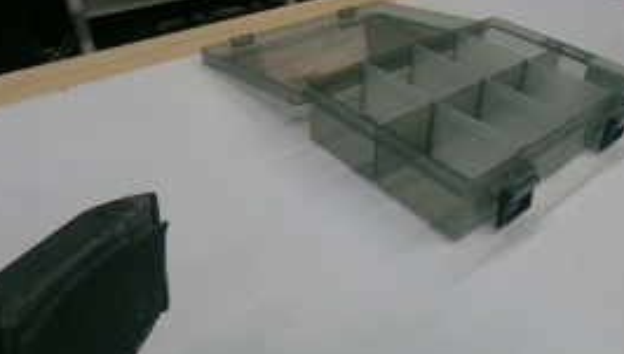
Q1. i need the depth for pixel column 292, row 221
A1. Approx. 0.281 m.

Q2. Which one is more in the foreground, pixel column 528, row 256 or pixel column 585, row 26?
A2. Pixel column 528, row 256.

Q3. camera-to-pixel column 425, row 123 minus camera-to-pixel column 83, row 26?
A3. Approx. -1.304 m.

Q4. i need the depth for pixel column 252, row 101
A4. Approx. 0.377 m.

